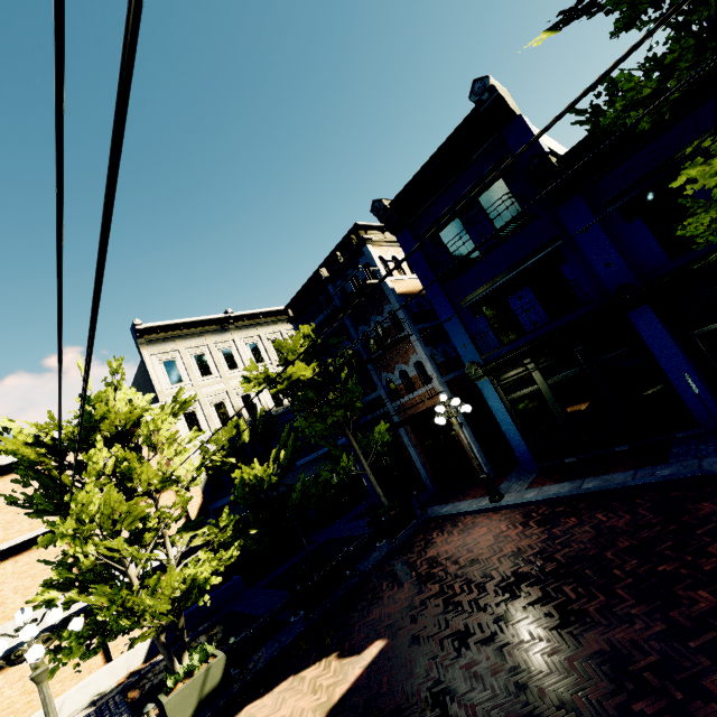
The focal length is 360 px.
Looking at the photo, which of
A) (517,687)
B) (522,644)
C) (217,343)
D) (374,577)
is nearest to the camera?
(517,687)

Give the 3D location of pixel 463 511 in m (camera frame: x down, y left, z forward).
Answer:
(5.03, -3.44, 11.78)

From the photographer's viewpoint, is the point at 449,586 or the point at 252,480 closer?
the point at 449,586

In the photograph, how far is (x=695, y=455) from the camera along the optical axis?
27.0 ft

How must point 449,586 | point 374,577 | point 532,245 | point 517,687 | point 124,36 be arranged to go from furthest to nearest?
point 532,245 > point 374,577 > point 449,586 > point 517,687 > point 124,36

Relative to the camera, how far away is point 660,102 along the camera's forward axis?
2320 millimetres

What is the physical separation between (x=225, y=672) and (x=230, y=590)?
7.71 meters

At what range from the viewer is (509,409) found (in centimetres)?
1269

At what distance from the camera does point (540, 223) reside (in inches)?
431

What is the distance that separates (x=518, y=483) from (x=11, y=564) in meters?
17.3

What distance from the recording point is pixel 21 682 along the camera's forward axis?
36.8 ft

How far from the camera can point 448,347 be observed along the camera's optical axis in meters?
16.4

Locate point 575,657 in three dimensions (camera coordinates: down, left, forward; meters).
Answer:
(4.10, -2.98, 4.92)

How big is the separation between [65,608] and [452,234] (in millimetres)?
14705

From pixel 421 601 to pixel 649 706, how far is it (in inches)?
190

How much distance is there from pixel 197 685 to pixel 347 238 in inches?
612

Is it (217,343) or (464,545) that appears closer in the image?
(464,545)

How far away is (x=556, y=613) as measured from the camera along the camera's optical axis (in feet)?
19.2

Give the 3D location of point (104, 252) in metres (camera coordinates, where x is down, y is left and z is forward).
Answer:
(-0.40, 0.95, 1.34)

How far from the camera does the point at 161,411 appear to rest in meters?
9.80

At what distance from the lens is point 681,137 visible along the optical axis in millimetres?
8508

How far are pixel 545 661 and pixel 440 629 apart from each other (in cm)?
225

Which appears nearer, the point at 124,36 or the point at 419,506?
the point at 124,36
